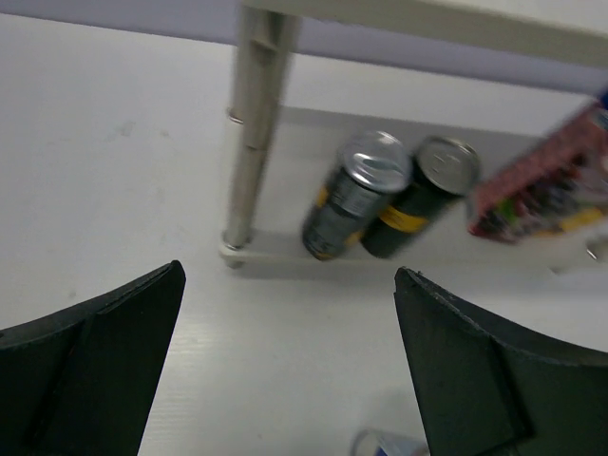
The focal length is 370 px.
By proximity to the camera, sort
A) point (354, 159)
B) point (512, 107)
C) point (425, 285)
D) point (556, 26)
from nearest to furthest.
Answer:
1. point (425, 285)
2. point (556, 26)
3. point (354, 159)
4. point (512, 107)

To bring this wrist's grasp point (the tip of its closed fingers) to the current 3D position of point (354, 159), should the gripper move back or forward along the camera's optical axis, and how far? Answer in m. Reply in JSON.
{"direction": "forward", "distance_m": 0.121}

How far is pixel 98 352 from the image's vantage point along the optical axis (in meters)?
0.090

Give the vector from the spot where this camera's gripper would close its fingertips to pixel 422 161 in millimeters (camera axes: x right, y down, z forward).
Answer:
(97, -70, 134)

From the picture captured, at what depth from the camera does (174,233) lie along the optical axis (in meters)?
0.433

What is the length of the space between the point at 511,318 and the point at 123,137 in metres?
0.553

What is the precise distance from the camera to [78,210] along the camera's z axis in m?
0.419

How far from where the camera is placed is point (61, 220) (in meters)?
0.410

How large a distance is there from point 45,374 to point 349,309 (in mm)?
392

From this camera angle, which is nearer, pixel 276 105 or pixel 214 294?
pixel 276 105

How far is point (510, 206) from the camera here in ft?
1.260

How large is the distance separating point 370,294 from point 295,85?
32.6cm

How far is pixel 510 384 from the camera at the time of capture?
65mm

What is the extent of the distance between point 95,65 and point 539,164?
0.551 m

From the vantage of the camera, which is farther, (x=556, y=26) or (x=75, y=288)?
(x=75, y=288)

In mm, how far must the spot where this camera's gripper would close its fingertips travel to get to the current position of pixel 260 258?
236

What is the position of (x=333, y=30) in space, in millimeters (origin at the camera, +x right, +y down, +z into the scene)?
(47, -302, 558)

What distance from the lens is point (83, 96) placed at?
0.476m

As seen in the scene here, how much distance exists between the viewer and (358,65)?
1.984ft

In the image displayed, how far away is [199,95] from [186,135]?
7.0 centimetres

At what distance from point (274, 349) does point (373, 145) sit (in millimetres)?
248

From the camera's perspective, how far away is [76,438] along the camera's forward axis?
0.083 meters

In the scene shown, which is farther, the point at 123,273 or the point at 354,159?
the point at 123,273

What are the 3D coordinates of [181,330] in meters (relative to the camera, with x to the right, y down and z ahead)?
(-0.128, 0.106, 0.394)

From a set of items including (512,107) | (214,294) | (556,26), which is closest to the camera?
(556,26)

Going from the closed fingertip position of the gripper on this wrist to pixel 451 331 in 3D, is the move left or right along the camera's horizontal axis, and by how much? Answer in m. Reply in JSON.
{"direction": "right", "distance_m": 0.042}

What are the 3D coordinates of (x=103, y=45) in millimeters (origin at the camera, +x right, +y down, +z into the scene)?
(-279, -259, 514)
